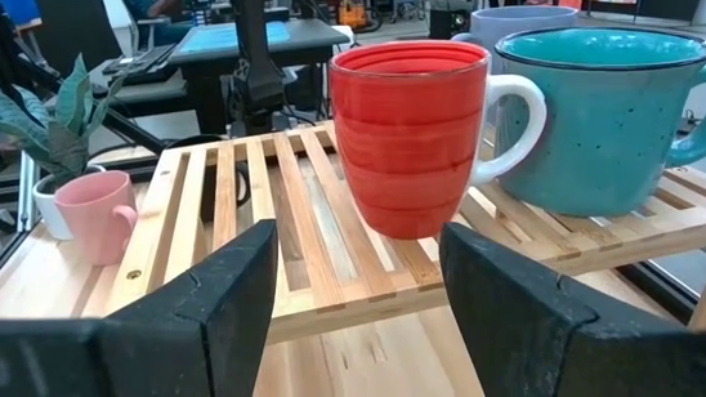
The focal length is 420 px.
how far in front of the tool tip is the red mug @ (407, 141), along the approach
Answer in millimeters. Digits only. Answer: 114
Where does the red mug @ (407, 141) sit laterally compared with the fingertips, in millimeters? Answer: 32 right
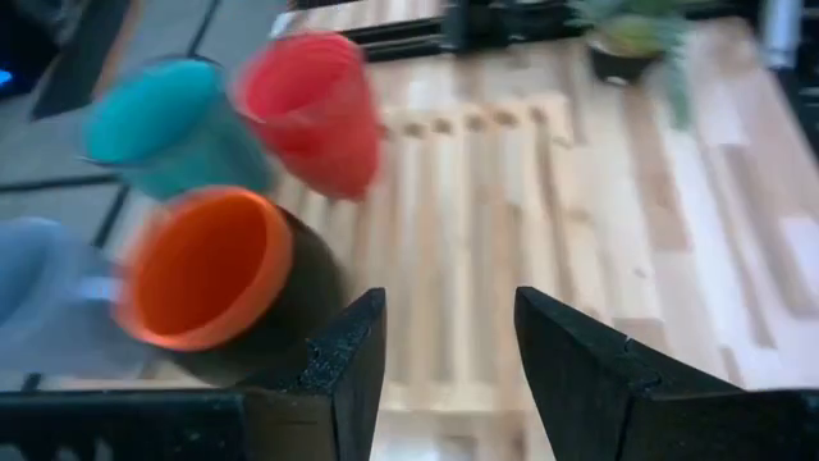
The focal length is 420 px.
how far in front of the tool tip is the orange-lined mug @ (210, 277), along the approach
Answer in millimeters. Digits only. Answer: 145
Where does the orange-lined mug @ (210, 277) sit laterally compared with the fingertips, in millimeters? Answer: 142 left
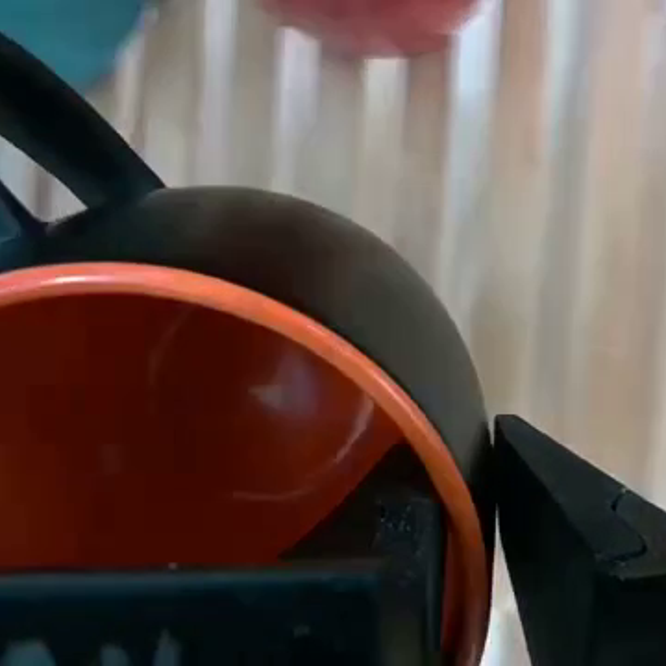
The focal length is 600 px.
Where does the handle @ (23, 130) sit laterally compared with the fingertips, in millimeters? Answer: 69 left
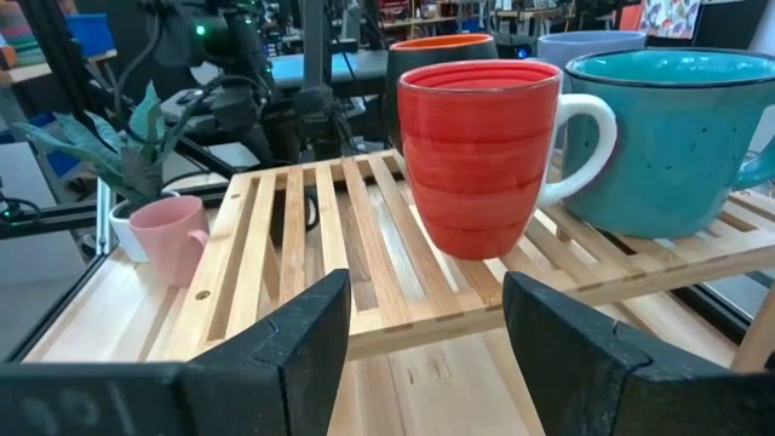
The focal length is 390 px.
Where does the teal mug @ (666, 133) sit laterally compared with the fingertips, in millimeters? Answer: 138 right
